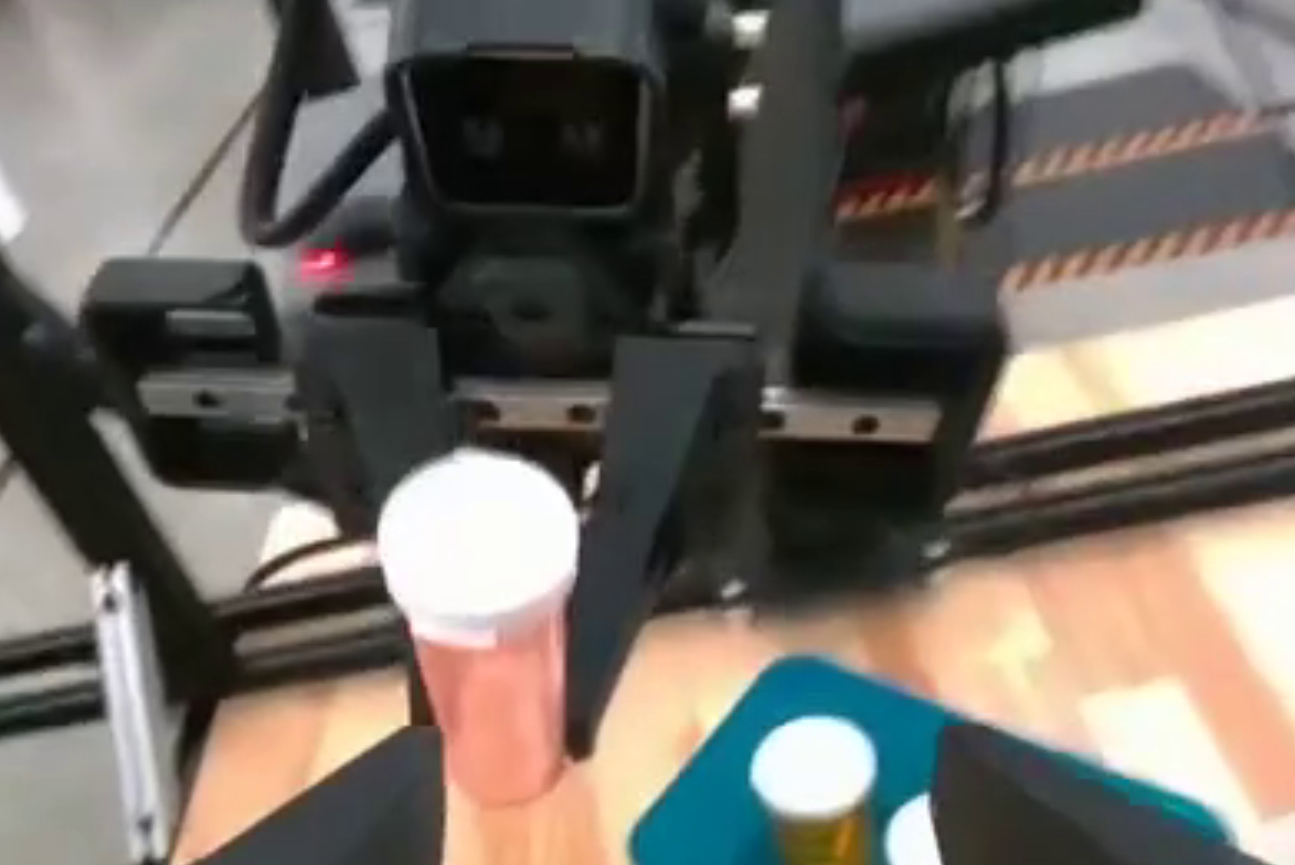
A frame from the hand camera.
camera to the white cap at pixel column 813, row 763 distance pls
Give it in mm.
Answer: 428mm
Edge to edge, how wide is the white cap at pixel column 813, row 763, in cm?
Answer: 4.8cm
